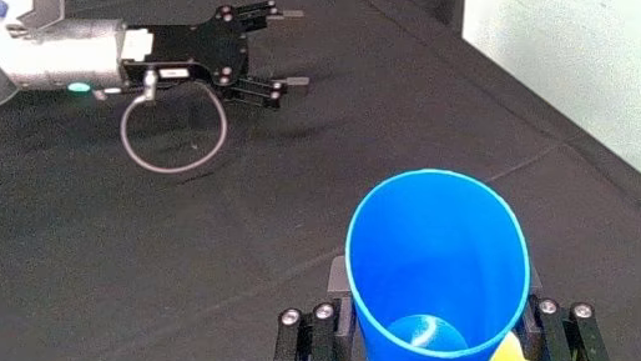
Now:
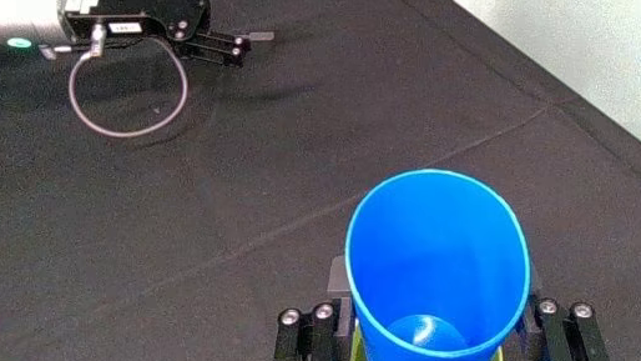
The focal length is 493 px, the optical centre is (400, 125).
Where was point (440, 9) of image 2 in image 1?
[454, 48]
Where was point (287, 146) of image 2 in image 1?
[317, 181]
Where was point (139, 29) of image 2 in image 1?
[186, 74]
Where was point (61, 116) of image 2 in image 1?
[111, 153]
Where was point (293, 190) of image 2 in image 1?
[325, 222]
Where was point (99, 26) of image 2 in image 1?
[151, 72]
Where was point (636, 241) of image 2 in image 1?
out of view
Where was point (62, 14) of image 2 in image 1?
[120, 62]
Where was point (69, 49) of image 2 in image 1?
[118, 91]
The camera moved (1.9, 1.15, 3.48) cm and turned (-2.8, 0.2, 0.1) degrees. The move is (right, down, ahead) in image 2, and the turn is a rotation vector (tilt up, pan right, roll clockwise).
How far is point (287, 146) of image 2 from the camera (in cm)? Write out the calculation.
Match in image 1: (317, 181)
Lens distortion: small
Without the rotation = (317, 181) rotated by (2.8, -0.2, -0.1) degrees = (316, 157)
Shift in x = 316 − 287 = 29 px
Pixels from centre = 316 − 400 = -84 px
Depth = (focal length × move right − pixels from centre × move ahead) ÷ shift = (493 × 1.9 − (-84) × 3.48) ÷ 29 = (936.7 − (-292.32)) ÷ 29 = 1229.02 ÷ 29 = 42.4 cm
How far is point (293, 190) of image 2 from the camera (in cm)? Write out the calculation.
Match in image 1: (325, 222)
Lens distortion: small
Without the rotation = (325, 222) rotated by (2.8, -0.2, -0.1) degrees = (324, 197)
Shift in x = 324 − 293 = 31 px
Pixels from centre = 324 − 400 = -76 px
Depth = (focal length × move right − pixels from centre × move ahead) ÷ shift = (493 × 1.9 − (-76) × 3.48) ÷ 31 = (936.7 − (-264.48)) ÷ 31 = 1201.18 ÷ 31 = 38.7 cm
